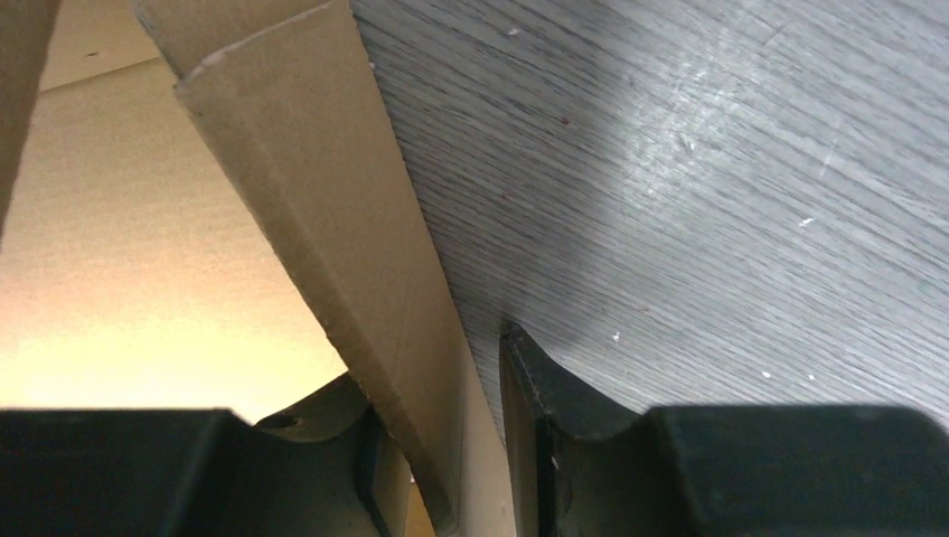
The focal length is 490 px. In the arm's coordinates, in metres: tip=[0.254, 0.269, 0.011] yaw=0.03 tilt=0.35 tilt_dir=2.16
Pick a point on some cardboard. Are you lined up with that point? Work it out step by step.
Cardboard: pixel (278, 94)
Spot straight below the gripper: (458, 333)
Offset right in the picture ≈ -0.016 m
Offset up in the picture ≈ 0.082 m
Picture right, in the arm's axes = (cos(yaw), sin(yaw)) = (cos(0.03), sin(0.03)) = (1.000, 0.030)
Picture up, in the arm's axes = (-sin(yaw), cos(yaw)) = (-0.030, 1.000)
Move = offset right × picture right + offset up × picture up = -0.016 × (1.000, 0.030) + 0.082 × (-0.030, 1.000) = (-0.018, 0.082) m
Target = tip + move = (0.254, 0.269) + (-0.018, 0.082) = (0.236, 0.351) m
Length of the move = √((-0.018)² + 0.082²) = 0.084 m
Lined up (within 0.02 m)? 0.084 ≥ 0.02, so no
